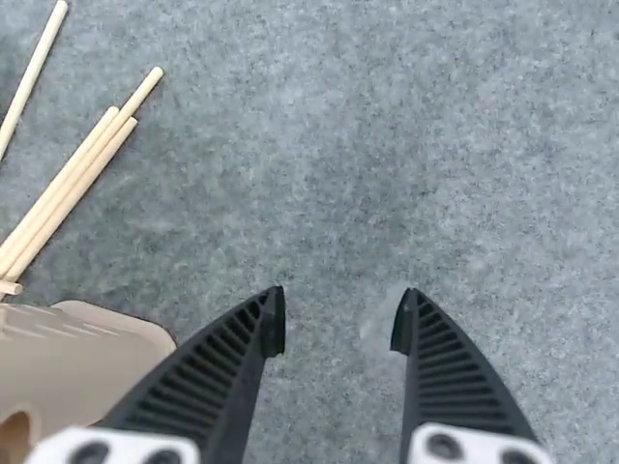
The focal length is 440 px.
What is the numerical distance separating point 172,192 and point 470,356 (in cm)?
17.6

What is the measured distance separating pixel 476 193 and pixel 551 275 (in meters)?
0.06

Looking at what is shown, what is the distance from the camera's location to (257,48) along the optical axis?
0.810 feet

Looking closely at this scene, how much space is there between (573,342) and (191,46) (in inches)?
9.92

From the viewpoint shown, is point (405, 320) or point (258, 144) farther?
point (258, 144)

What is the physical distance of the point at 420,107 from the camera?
23.9 cm

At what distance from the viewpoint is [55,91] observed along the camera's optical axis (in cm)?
24.2

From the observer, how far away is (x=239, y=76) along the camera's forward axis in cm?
24.3

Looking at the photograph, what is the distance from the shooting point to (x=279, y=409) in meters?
0.21

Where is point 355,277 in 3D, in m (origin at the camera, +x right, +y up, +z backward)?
(0.025, -0.025, -0.222)

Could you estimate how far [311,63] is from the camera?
24.5 cm

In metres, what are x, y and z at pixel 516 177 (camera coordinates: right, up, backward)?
(0.110, 0.027, -0.231)

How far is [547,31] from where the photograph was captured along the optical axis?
247 millimetres

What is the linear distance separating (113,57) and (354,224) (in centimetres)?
16.3

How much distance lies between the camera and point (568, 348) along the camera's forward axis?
214mm

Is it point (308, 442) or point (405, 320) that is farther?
point (308, 442)

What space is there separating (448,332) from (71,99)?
231 millimetres

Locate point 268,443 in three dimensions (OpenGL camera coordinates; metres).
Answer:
(-0.018, -0.101, -0.207)

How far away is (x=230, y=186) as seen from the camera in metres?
0.23

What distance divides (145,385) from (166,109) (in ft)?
0.60
